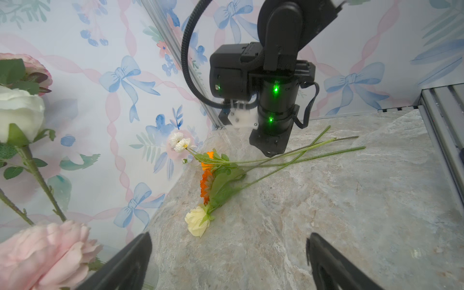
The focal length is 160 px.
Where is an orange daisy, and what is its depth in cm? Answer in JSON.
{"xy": [208, 178], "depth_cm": 49.2}
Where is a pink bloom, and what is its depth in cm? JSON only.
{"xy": [46, 256], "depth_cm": 11.0}
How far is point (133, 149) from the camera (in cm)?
56.3
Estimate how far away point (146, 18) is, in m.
0.599
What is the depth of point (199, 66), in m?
0.702
